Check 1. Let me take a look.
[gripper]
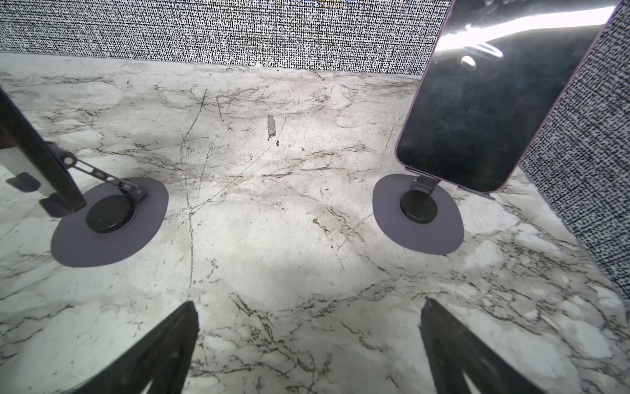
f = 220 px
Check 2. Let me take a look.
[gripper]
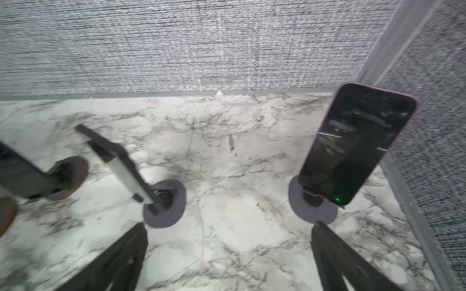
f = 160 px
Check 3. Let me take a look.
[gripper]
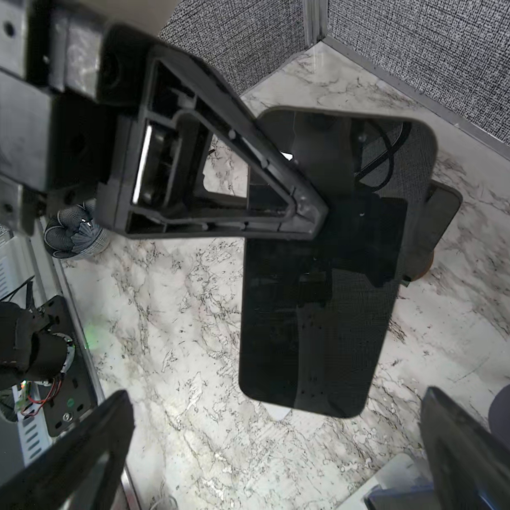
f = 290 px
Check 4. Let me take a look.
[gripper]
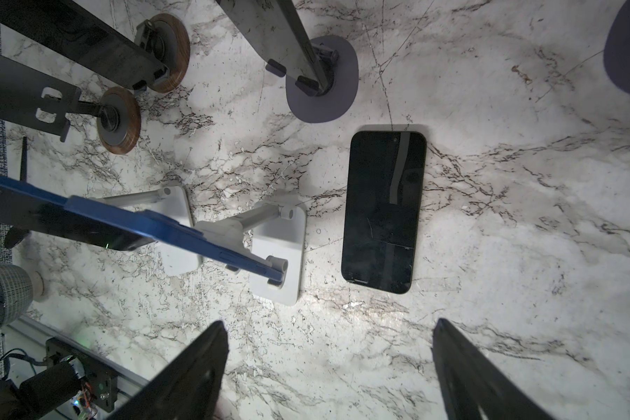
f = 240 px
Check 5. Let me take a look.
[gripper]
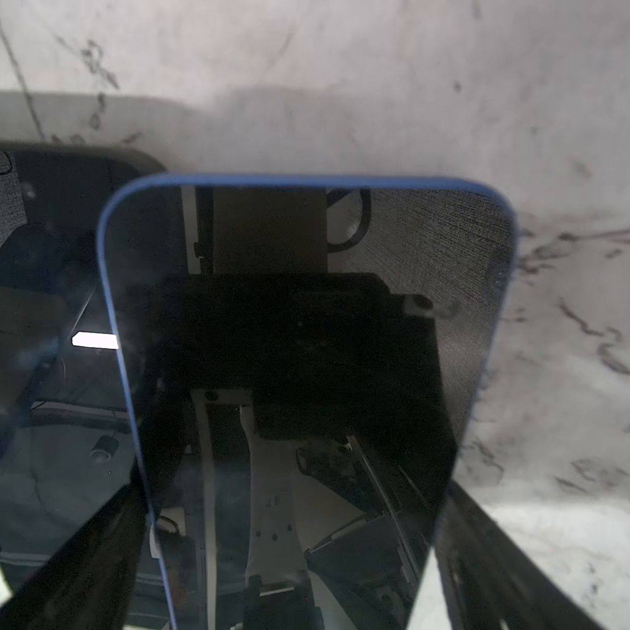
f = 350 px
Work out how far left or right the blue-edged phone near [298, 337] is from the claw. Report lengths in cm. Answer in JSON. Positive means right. {"right_cm": 0.5}
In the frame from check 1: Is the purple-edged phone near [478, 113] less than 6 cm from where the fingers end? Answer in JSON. {"result": false}
